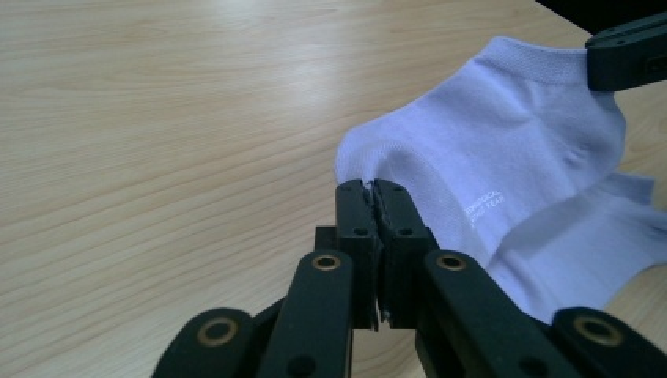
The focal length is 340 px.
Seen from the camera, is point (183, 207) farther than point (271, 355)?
Yes

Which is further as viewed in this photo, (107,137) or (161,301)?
(107,137)

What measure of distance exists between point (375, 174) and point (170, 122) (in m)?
0.167

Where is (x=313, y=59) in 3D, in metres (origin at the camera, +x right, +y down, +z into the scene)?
(-0.017, -0.114, 0.297)

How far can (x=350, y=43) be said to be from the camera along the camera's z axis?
0.324 metres

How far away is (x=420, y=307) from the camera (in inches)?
2.99

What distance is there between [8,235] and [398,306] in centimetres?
19.3

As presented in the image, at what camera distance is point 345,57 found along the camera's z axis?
308mm

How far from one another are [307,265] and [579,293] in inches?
7.91

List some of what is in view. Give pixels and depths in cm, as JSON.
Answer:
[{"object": "sock", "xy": [504, 166], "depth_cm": 16.3}]

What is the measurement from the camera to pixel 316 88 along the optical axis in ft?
0.895

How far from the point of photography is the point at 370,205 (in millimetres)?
97

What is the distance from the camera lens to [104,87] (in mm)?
235

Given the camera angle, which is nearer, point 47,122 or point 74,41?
point 47,122

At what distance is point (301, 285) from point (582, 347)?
4.7 cm

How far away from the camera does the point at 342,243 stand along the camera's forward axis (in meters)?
0.080

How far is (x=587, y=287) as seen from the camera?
0.202 m

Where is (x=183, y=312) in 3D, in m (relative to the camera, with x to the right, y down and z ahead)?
(-0.070, 0.057, 0.157)
